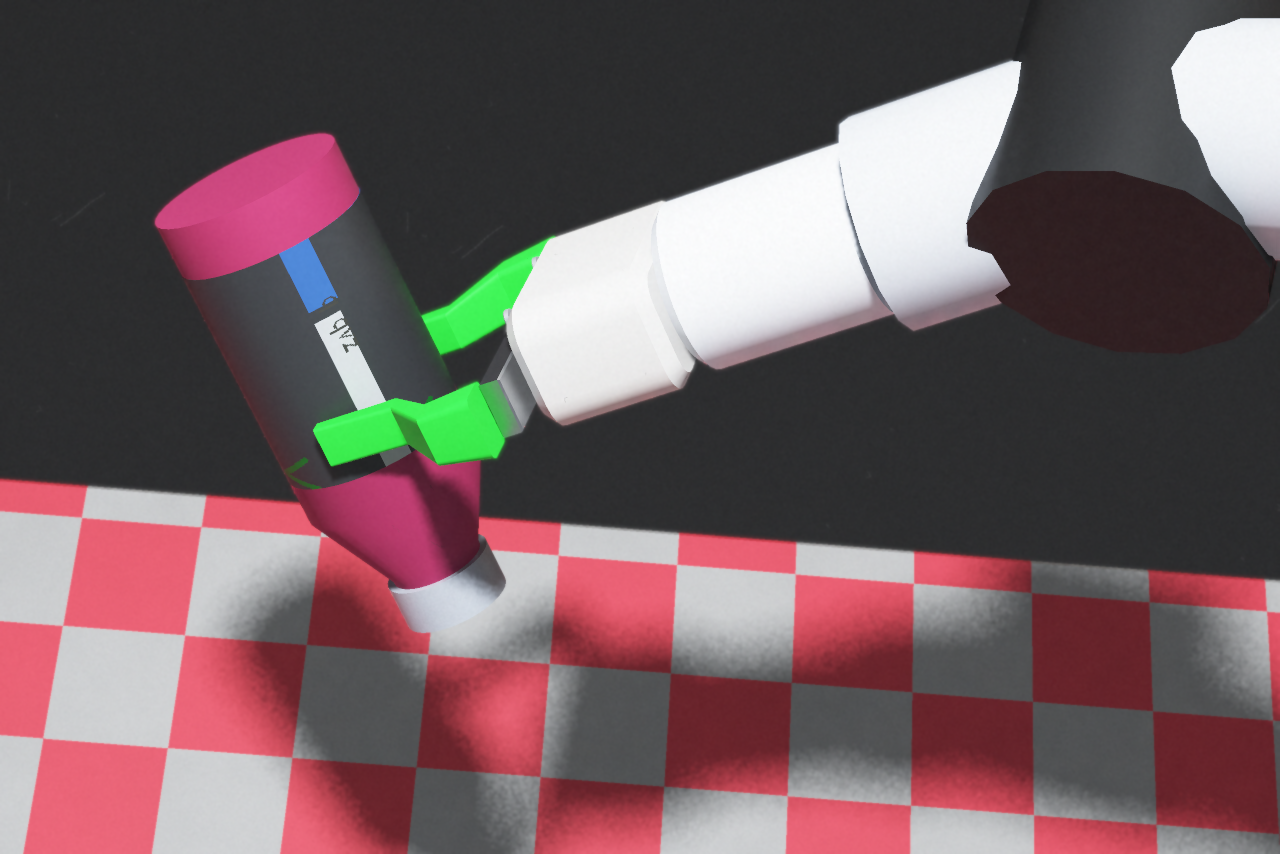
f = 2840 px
Operator: Please report the distance between the lens and the bottle located at 331,356. I need it in m.
Robot: 0.732
Operator: Find the real distance, not the image one, between the bottle located at 331,356 and the spot at pixel 994,792. I need it in m.
Robot: 0.383
Operator: Tell me which of the spot at pixel 703,269 and the spot at pixel 450,366 sits nearer to the lens.
Robot: spot at pixel 703,269
